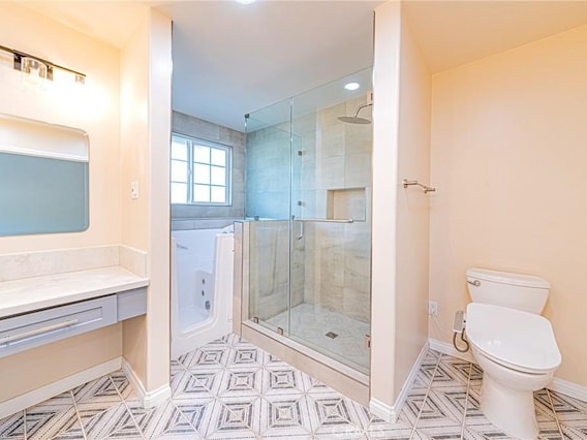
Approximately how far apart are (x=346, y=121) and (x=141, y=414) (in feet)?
8.93

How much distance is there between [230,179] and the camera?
12.2 ft

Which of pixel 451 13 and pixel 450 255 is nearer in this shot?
pixel 451 13

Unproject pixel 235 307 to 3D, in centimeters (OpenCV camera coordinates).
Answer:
(-55, 82, 253)

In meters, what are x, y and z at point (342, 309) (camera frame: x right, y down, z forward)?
(0.49, 0.91, 2.77)

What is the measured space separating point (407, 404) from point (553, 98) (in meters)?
2.12

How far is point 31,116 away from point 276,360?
2.28 meters

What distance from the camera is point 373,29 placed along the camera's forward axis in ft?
5.53

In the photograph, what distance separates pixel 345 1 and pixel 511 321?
6.97ft

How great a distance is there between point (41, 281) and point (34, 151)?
77 cm

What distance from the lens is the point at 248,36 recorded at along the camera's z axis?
5.80 feet

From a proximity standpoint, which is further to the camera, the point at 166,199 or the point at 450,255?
the point at 450,255

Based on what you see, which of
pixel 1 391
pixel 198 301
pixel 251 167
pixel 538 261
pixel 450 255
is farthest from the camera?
pixel 251 167

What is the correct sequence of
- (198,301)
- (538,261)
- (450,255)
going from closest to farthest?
1. (538,261)
2. (450,255)
3. (198,301)

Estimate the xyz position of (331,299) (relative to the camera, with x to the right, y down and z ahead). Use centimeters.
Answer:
(39, 84, 289)

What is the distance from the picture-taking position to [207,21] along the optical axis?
1.63 m

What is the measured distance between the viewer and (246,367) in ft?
6.58

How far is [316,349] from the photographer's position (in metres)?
2.01

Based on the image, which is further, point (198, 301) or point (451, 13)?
point (198, 301)

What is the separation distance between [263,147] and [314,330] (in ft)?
6.77

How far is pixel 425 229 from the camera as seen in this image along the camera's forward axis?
2156mm

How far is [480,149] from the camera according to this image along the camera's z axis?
2.07 metres

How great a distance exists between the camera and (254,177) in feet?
10.7
